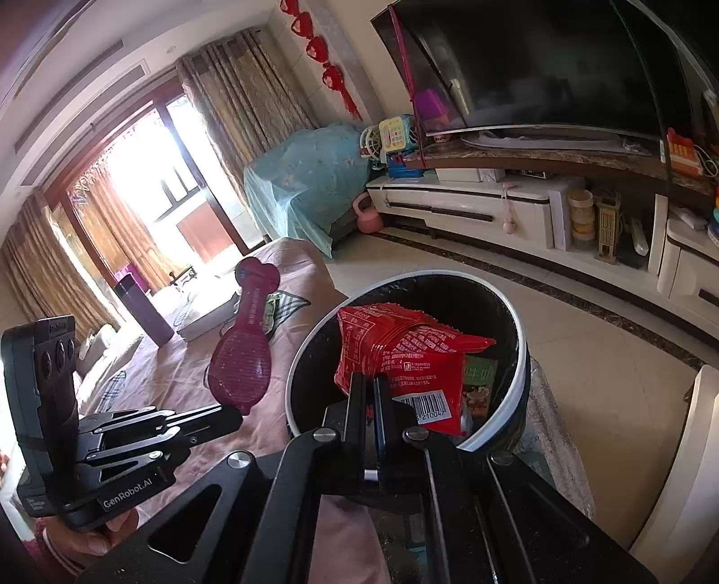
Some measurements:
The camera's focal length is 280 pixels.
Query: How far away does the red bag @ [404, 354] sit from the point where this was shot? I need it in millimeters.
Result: 130 millimeters
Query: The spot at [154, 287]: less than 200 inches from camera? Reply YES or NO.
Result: YES
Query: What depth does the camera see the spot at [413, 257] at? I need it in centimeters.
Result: 134.3 centimeters
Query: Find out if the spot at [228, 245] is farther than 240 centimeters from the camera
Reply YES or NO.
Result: YES
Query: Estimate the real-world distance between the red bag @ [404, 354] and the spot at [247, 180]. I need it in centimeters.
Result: 236.9 centimeters
